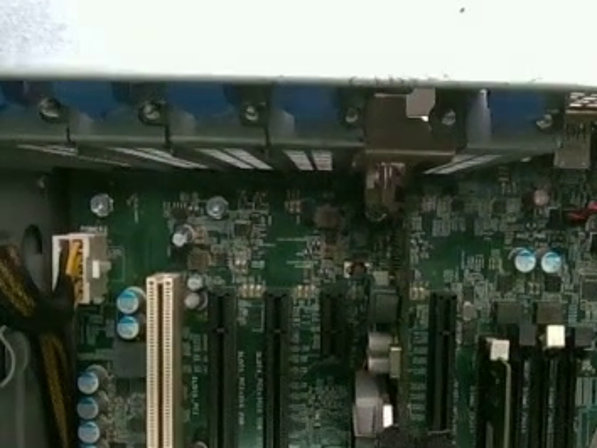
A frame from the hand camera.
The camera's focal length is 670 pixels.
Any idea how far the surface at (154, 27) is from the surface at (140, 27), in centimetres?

The actual distance between the surface at (154, 27) and the surface at (140, 27) is close to 0.2 cm.

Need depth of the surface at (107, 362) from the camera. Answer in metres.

The surface at (107, 362) lies at roughly 0.252 m from the camera.

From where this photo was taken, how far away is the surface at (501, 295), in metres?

Measured from the camera, the surface at (501, 295) is 0.243 m away.

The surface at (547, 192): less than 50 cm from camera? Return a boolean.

true

